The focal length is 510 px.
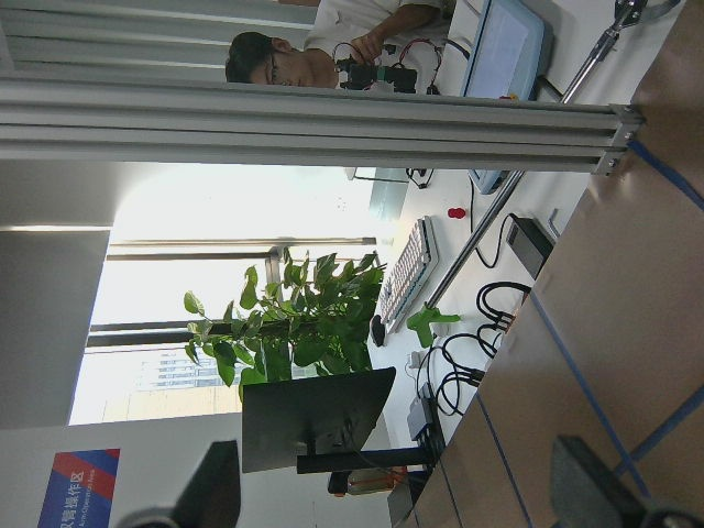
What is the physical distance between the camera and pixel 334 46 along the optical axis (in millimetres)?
1406

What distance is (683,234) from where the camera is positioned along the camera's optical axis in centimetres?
44.7

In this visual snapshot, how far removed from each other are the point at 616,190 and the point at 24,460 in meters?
2.84

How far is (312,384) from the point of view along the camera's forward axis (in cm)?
102.7

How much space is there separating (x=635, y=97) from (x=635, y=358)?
0.25 metres

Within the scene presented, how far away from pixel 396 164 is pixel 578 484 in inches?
14.58

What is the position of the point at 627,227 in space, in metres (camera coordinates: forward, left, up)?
(0.511, -0.273, 0.037)

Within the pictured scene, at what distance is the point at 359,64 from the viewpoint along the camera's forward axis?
1160 mm

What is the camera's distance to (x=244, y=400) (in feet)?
3.36

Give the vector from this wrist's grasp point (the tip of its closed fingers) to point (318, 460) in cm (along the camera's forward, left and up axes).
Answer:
(101.8, 9.4, -39.4)

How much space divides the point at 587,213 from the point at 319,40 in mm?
1077

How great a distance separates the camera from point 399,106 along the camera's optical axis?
43.2cm

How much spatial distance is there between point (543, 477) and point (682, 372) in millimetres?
282

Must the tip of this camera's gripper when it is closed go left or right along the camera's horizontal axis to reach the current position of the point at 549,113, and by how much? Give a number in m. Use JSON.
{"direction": "right", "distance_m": 0.164}

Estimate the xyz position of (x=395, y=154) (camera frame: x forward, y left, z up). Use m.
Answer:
(0.463, -0.037, 0.099)

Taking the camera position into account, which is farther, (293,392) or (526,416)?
(293,392)

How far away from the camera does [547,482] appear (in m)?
0.65

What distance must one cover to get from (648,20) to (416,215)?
0.79 m

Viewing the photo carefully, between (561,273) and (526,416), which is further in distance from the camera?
(526,416)

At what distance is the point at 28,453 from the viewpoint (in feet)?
8.06

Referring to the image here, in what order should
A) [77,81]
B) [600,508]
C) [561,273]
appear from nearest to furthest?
[600,508] < [77,81] < [561,273]

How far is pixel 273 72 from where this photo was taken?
1.34 meters

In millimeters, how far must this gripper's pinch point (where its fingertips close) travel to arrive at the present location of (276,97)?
328

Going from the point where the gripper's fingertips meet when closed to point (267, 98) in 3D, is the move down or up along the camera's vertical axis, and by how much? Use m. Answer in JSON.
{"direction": "up", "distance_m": 0.191}

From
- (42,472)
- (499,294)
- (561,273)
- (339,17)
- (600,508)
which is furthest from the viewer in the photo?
(42,472)

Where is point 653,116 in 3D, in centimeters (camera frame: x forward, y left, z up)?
(47.1, -27.7, 13.7)

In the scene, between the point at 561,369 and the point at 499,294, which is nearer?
the point at 561,369
